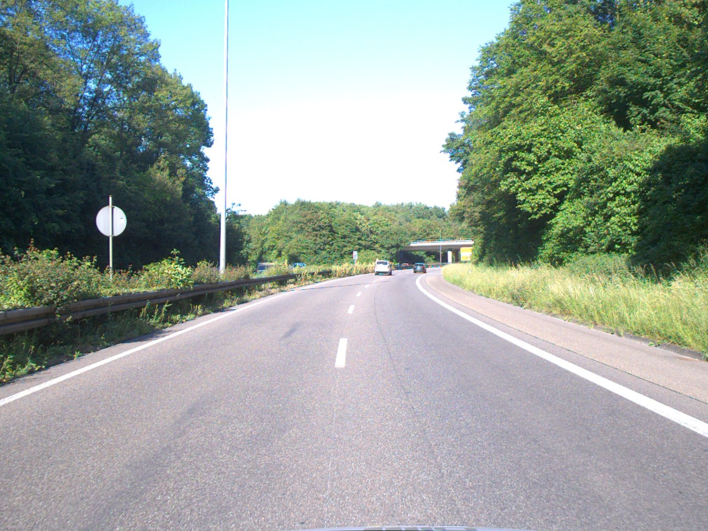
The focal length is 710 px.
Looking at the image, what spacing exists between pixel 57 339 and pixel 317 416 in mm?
6398

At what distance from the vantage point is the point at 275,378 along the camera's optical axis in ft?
31.2

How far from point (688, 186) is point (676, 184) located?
0.55 m

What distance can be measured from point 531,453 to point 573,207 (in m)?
29.0

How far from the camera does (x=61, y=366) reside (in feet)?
34.1

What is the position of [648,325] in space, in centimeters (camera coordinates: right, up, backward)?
(652, -126, -1555)

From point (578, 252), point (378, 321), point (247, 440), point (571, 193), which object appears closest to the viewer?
point (247, 440)

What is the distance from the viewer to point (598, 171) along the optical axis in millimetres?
30955

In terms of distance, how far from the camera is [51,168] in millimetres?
48664

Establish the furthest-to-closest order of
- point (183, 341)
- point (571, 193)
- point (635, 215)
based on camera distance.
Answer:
point (571, 193) → point (635, 215) → point (183, 341)

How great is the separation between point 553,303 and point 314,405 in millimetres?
17186

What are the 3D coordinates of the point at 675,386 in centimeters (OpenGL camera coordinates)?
(426, -153, -933)

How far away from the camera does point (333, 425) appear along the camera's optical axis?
6.88 m

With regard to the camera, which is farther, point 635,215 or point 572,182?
point 572,182

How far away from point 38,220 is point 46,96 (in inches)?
869

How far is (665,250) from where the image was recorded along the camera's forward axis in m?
23.5

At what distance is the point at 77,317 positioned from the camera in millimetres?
12724

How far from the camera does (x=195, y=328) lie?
1672 centimetres

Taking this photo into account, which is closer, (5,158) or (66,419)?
(66,419)

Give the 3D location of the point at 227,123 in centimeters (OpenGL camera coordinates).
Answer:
(-542, 581, -3080)

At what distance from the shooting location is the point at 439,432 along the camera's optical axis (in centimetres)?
667

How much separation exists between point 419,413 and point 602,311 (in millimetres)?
12785

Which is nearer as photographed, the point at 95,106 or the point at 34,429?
the point at 34,429
